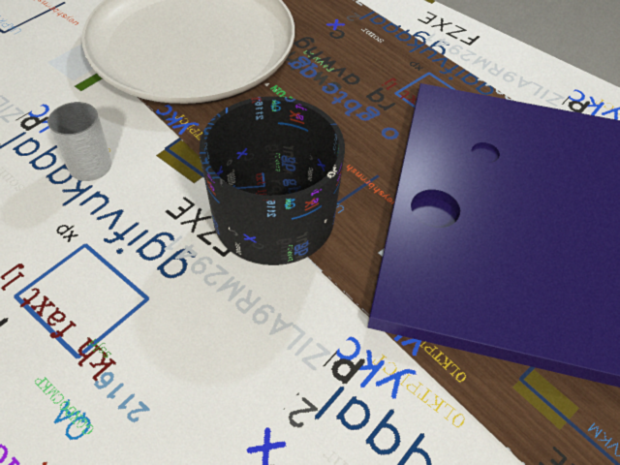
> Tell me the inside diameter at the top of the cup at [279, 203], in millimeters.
75
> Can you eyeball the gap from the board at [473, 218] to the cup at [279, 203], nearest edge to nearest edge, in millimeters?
34
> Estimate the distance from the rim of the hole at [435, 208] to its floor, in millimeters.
9
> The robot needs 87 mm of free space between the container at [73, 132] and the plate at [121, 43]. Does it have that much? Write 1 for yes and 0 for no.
0
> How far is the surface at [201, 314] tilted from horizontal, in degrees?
0
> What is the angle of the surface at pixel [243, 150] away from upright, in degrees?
2
